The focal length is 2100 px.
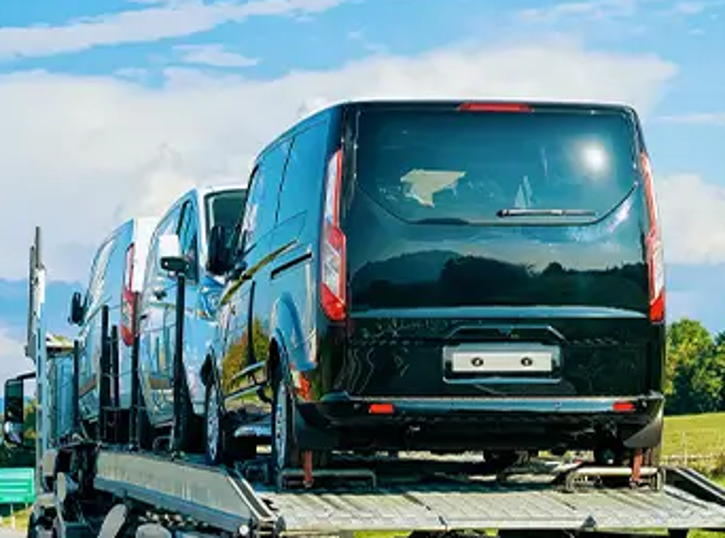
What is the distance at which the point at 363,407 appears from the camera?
36.3 ft

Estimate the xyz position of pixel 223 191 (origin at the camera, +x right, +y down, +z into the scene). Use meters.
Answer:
(-1.05, -0.59, 15.96)

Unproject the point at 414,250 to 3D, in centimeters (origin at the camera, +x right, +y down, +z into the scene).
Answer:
(27, -10, 1111)

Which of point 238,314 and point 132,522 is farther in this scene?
point 132,522

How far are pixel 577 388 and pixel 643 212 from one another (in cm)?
104

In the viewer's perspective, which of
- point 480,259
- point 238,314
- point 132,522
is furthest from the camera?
point 132,522

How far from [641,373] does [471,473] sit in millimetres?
1658

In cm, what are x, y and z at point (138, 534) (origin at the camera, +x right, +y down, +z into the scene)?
(-148, 177, 1395)

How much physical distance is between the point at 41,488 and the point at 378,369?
38.4ft

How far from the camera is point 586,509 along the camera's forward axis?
35.9ft

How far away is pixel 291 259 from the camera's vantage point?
1182 centimetres

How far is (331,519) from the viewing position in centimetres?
1055

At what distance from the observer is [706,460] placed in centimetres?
4523

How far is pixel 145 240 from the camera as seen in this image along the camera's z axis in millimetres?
17914

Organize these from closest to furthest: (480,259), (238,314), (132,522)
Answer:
(480,259) → (238,314) → (132,522)

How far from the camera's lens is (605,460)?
39.1 ft

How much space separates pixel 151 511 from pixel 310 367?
3855 mm

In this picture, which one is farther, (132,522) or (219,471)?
(132,522)

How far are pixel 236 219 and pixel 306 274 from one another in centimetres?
437

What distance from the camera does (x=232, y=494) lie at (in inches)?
432

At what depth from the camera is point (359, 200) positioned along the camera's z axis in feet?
36.5

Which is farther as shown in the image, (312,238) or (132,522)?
(132,522)

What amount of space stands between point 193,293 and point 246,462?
8.46ft
